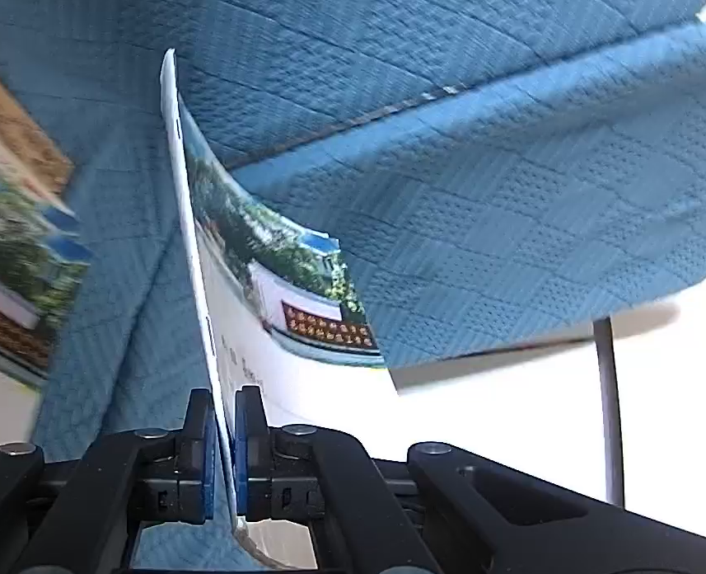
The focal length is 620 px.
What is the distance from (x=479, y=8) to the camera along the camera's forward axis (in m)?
0.420

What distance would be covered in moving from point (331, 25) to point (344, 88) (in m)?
0.055

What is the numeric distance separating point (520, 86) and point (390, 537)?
0.445 meters

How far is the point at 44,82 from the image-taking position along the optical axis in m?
0.371

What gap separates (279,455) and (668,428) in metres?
0.733

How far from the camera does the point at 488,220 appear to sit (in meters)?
0.576

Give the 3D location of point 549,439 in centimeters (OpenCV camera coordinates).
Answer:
(25.5, 19.2, 74.2)

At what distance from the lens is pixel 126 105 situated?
18.02 inches

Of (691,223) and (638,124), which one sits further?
(691,223)

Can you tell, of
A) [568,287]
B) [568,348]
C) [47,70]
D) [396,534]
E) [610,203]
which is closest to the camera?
[396,534]

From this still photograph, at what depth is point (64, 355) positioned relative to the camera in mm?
367

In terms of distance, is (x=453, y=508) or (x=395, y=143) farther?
(x=395, y=143)

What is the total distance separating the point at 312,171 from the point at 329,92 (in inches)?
2.76

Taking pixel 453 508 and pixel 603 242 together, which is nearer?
pixel 453 508

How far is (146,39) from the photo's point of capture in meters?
0.436

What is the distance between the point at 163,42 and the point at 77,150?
117 mm

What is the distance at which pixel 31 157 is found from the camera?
347mm

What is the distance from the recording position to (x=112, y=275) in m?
0.426

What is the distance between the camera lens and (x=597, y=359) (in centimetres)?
77.6

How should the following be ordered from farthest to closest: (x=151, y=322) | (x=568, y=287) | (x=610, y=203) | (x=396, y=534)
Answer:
(x=568, y=287), (x=610, y=203), (x=151, y=322), (x=396, y=534)

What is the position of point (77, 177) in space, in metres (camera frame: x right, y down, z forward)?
(-0.191, -0.076, 0.392)

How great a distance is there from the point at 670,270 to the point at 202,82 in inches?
21.53

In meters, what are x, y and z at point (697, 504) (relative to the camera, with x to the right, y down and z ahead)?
(0.429, 0.260, 0.627)
